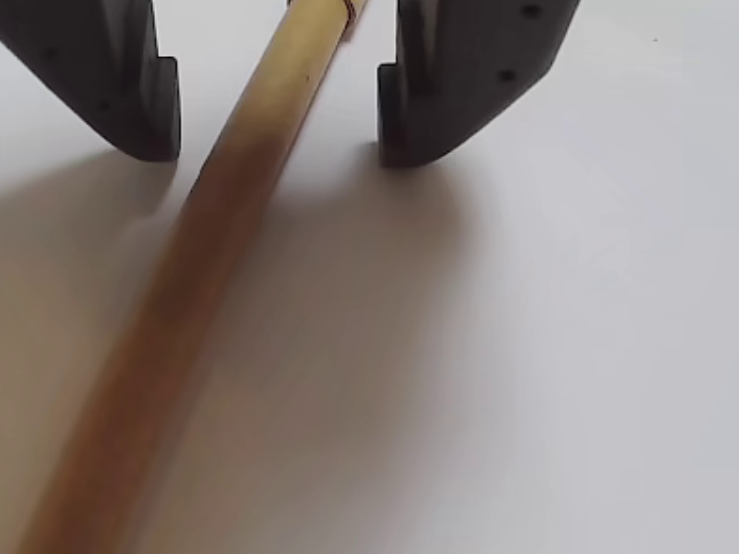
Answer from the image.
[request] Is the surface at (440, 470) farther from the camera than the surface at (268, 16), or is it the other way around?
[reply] The surface at (268, 16) is deeper.
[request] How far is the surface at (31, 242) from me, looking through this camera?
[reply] Around 8.4 cm.
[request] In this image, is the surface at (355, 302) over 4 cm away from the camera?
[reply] yep
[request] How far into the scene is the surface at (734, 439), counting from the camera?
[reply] 9.0 cm, roughly.
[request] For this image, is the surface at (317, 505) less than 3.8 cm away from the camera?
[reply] nope
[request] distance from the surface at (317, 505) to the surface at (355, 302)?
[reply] Roughly 3.7 cm.
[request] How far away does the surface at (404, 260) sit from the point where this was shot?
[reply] I'd estimate 9.4 cm.
